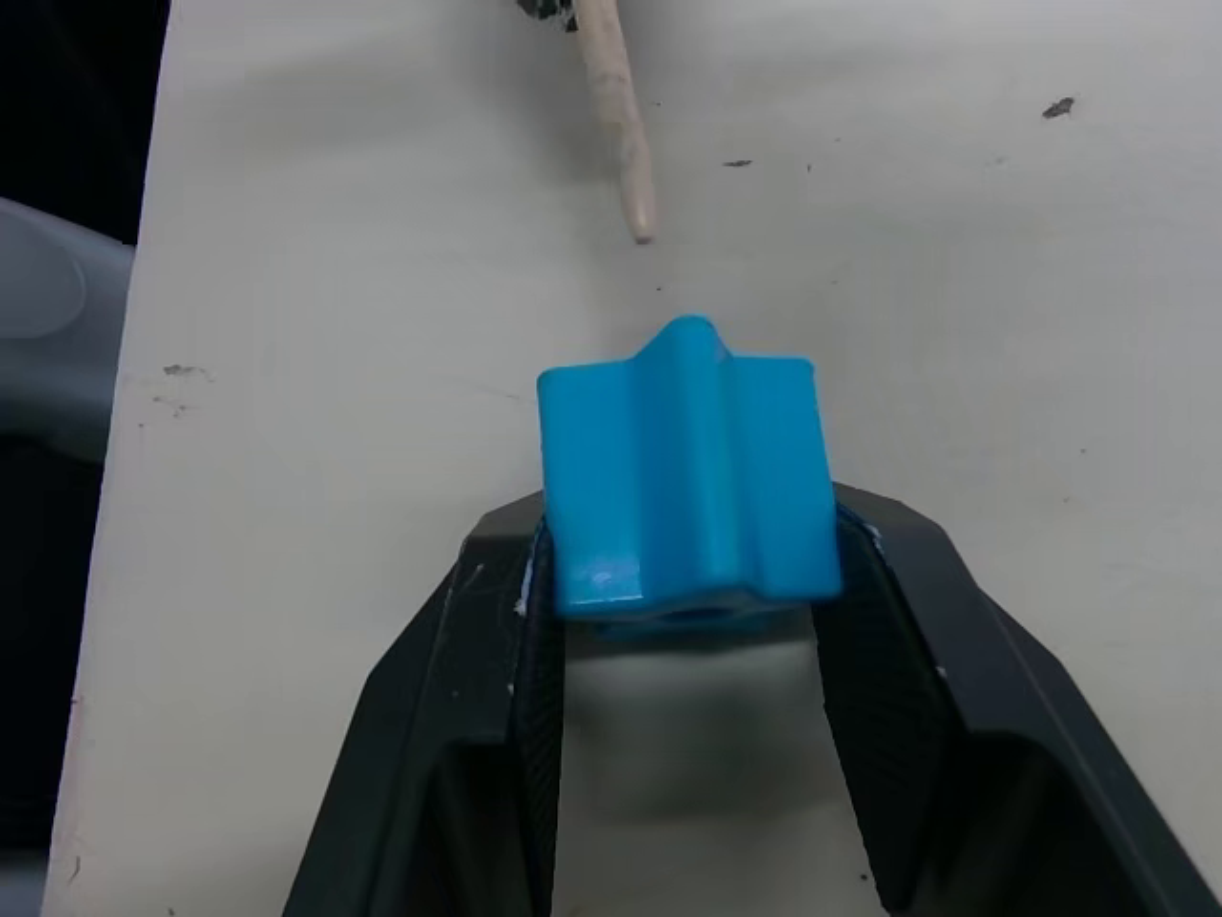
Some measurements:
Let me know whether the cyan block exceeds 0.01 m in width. Yes
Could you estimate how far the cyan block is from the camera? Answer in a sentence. The distance from the camera to the cyan block is 0.073 m.
